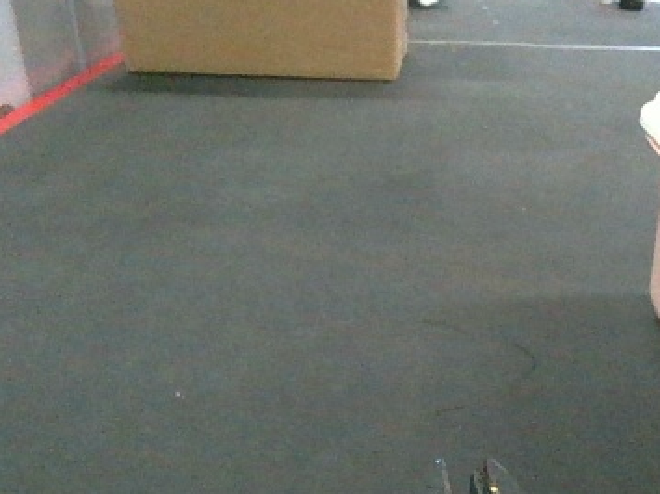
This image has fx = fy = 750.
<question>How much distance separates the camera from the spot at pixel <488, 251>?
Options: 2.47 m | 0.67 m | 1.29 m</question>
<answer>0.67 m</answer>
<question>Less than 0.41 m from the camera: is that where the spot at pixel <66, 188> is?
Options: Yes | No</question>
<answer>No</answer>
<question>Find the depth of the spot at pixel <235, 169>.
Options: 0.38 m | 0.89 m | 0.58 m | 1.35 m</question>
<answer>0.89 m</answer>
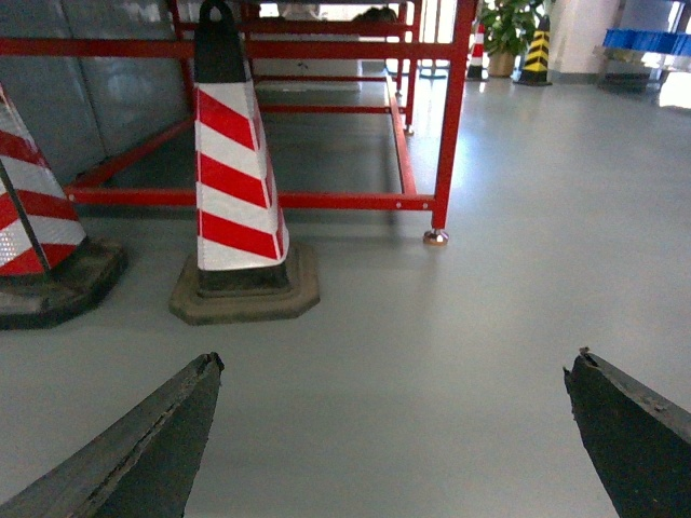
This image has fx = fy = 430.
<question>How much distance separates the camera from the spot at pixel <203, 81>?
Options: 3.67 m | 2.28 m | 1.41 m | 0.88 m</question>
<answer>0.88 m</answer>
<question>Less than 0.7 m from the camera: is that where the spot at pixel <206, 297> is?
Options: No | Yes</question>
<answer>No</answer>
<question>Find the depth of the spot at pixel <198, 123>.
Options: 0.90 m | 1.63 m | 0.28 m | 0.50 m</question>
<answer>0.90 m</answer>
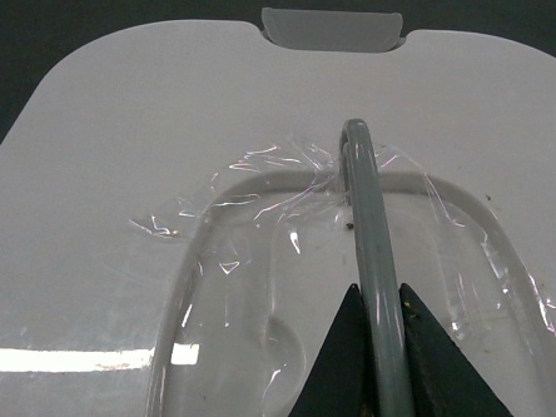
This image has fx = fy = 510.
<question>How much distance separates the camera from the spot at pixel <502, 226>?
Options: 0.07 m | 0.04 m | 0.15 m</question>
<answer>0.15 m</answer>
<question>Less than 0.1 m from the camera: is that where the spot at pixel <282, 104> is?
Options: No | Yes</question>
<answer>No</answer>
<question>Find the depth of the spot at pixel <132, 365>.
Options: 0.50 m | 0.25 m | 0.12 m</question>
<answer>0.12 m</answer>
